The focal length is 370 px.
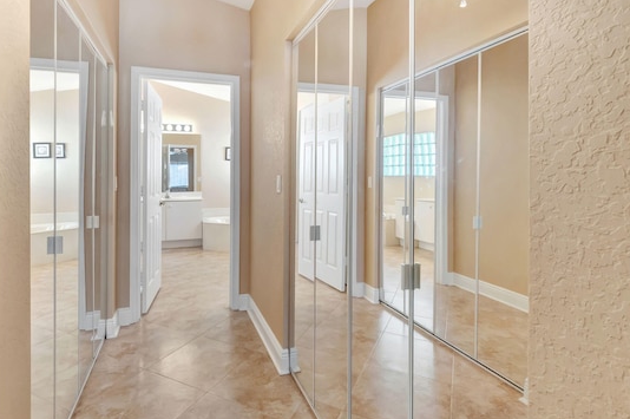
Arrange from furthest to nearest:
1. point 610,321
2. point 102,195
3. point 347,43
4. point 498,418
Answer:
point 102,195 > point 347,43 > point 498,418 > point 610,321

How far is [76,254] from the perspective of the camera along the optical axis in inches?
74.5

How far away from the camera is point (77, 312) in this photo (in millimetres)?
1970

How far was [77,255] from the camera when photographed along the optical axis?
1914mm

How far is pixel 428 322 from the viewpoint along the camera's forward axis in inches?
47.6

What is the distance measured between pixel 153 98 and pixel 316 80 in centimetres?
200

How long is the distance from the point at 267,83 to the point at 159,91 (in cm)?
418

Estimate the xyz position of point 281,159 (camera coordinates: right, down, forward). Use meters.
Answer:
(-0.22, -0.32, 2.34)

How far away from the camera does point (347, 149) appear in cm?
168

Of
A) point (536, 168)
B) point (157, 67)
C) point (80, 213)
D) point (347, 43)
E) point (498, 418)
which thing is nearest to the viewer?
point (536, 168)

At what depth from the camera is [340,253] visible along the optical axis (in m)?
1.80

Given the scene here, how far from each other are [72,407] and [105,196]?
133 centimetres

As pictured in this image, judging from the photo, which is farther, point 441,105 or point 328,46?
point 328,46

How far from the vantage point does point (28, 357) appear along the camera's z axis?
3.99 feet

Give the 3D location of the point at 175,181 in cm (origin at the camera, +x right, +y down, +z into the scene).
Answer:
(-244, -50, 625)

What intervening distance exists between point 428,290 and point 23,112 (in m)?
1.42

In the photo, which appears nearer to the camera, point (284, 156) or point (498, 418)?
point (498, 418)

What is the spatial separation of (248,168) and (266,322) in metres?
1.34

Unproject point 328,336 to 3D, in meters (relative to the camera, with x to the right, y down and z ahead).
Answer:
(0.06, 0.64, 1.90)

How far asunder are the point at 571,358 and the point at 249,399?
5.93ft

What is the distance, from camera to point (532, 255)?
26.1 inches

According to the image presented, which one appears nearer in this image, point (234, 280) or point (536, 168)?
point (536, 168)

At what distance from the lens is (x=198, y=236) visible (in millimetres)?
6105
